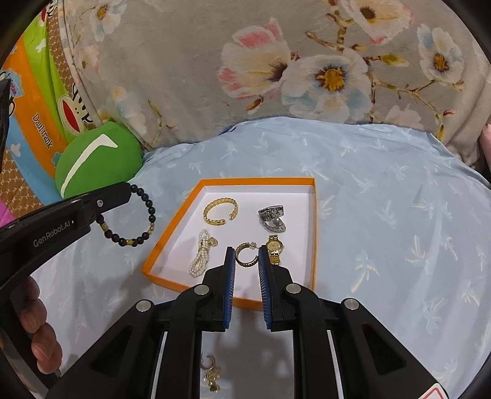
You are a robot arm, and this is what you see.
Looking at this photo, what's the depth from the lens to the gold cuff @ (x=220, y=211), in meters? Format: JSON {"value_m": 0.315}
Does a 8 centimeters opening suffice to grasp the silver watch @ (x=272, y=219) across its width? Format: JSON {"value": true}
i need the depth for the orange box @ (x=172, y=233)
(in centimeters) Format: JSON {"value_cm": 27.2}
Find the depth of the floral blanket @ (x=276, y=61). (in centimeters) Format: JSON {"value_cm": 31.8}
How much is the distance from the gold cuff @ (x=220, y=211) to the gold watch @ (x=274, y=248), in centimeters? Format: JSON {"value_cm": 12.1}
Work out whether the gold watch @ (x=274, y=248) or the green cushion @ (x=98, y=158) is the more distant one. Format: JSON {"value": "green cushion"}
